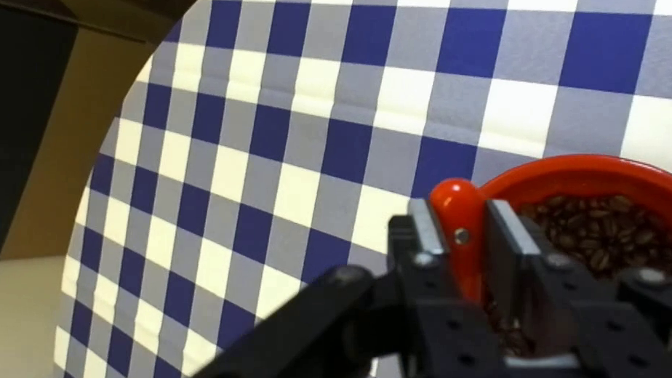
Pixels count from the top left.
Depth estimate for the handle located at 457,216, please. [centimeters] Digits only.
16.1
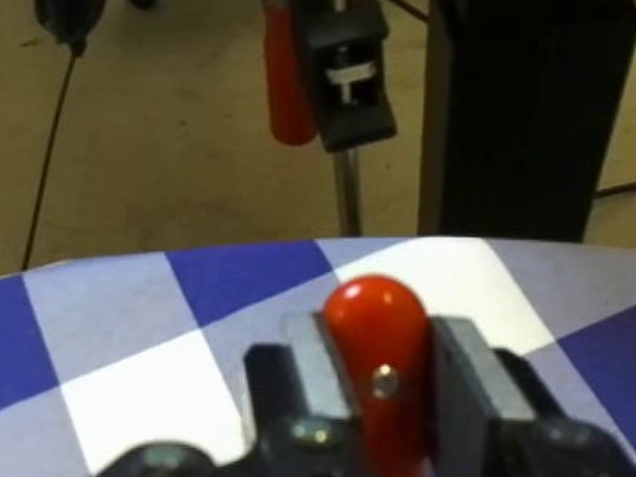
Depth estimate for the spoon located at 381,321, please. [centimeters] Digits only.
16.4
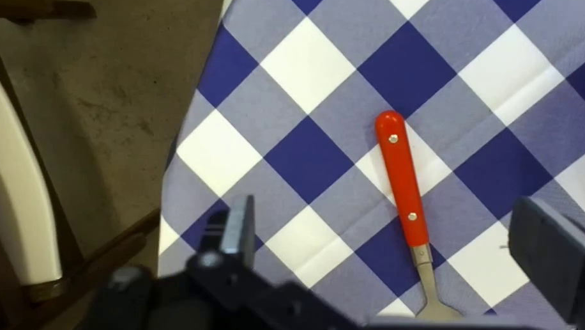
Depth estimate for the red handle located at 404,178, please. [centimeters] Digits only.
28.2
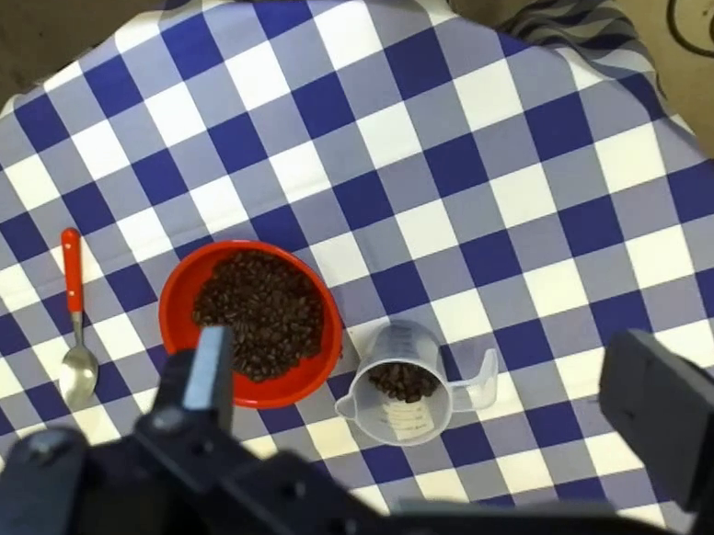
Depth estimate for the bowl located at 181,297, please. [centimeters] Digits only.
59.0
